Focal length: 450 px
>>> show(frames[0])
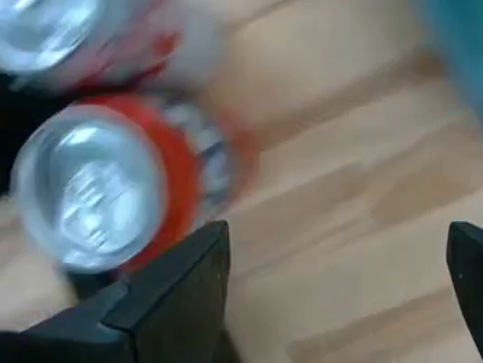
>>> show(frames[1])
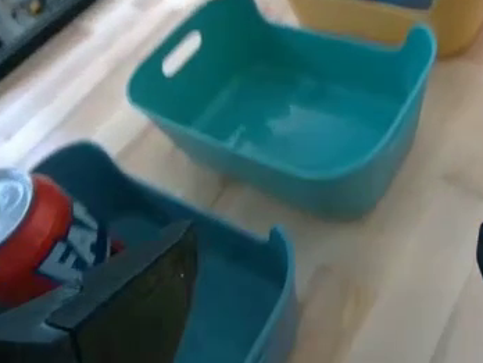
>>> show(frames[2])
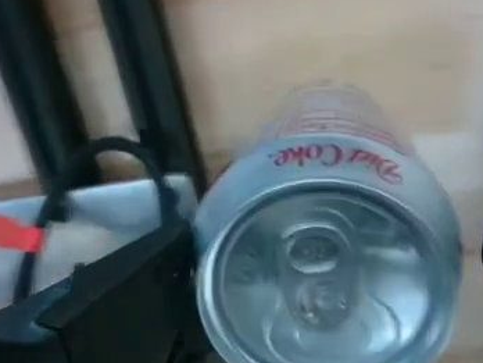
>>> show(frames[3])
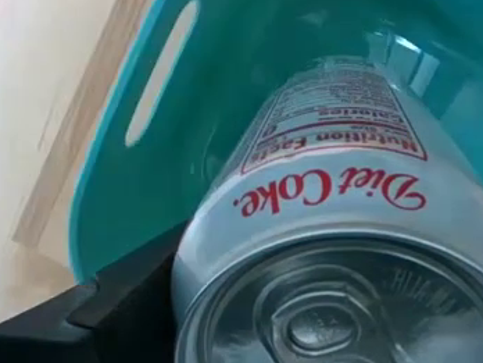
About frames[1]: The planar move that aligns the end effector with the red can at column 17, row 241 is 6 in left and 2 in down.
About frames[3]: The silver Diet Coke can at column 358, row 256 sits 2 in from the gripper's fingertips.
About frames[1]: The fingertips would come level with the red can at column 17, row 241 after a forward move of 4 in.
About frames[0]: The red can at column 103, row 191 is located 3 in from the end effector's fingertips.
